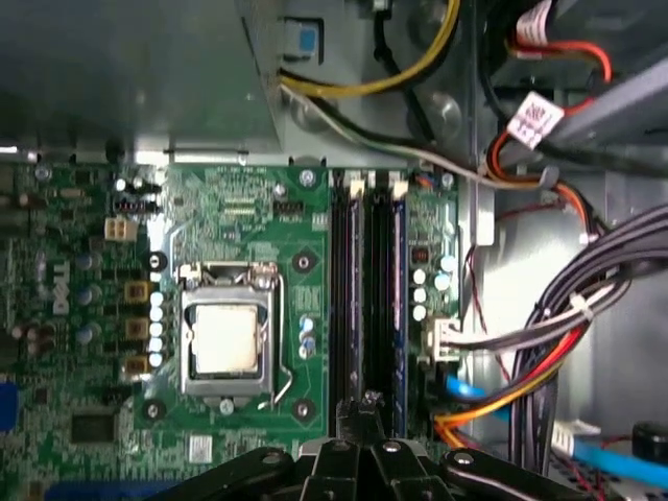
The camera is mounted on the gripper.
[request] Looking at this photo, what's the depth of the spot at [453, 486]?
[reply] 10.3 centimeters
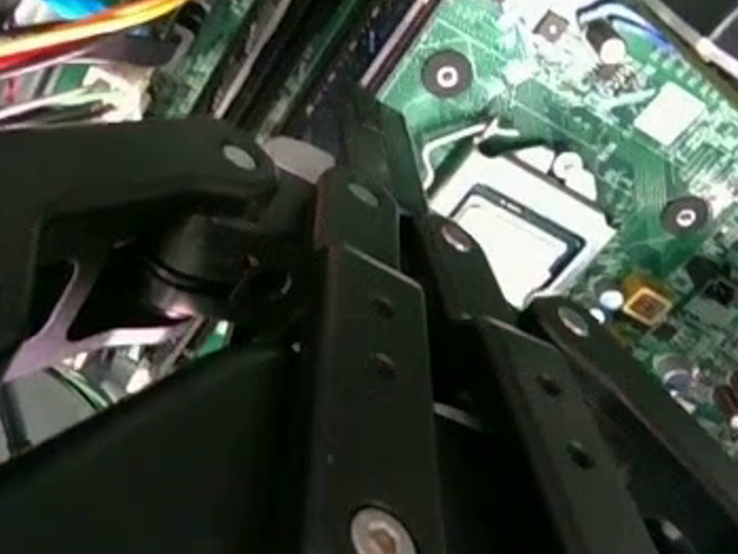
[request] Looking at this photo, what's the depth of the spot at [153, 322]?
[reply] 11.1 centimeters
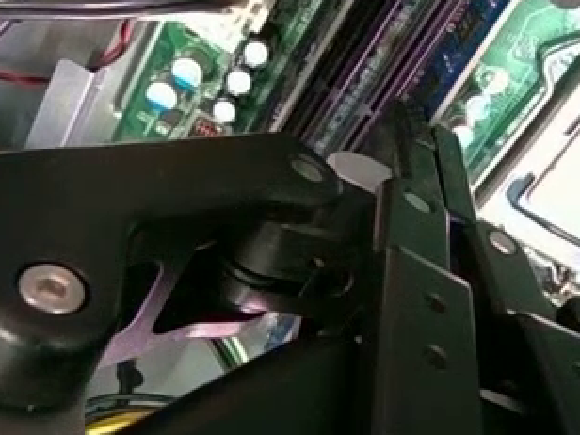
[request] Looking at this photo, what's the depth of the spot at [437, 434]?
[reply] 7.4 centimeters
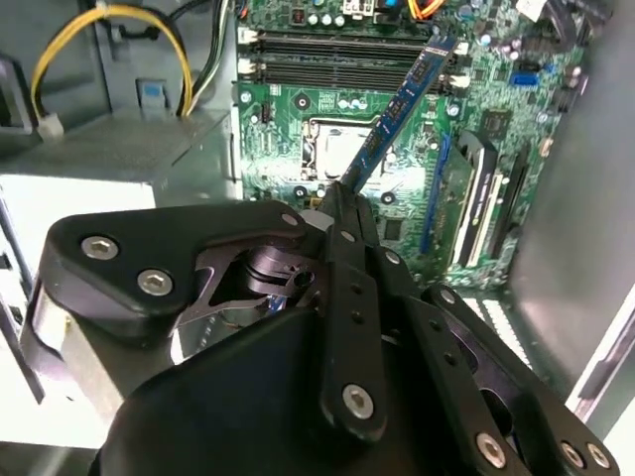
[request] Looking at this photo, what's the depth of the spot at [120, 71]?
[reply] 30.7 centimeters
